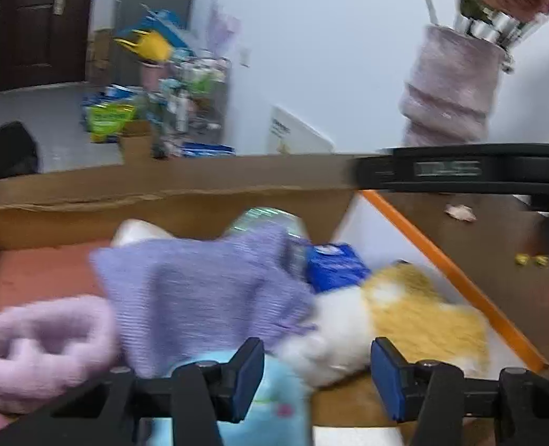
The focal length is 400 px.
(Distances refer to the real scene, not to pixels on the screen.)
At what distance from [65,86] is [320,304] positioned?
4506 millimetres

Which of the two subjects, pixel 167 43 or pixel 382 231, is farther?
pixel 167 43

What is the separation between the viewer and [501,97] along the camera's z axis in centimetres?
63.1

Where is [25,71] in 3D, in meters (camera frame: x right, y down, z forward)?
(-2.818, -1.709, 3.526)

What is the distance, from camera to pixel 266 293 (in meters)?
0.234

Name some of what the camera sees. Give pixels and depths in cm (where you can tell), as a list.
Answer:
- orange-rimmed cardboard box (447,267): 25.4 cm
- blue pack (337,264): 30.7 cm
- light blue plush (268,404)
- purple knitted cloth (199,299): 21.4 cm
- fuzzy pink ring (36,346)

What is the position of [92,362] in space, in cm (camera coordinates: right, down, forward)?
(-9.1, 6.7, 17.2)

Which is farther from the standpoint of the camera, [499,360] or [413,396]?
[499,360]

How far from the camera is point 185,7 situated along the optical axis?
2.499 metres

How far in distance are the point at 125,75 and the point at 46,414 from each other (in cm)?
296.7

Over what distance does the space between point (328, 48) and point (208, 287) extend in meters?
1.115

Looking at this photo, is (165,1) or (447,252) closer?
(447,252)

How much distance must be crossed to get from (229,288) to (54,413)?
0.157 metres

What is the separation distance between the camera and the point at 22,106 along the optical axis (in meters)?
3.080

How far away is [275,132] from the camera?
1467mm

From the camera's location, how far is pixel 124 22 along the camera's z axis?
2.375 m

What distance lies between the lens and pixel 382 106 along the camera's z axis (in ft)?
3.155

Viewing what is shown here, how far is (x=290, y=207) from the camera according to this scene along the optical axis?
0.325 meters
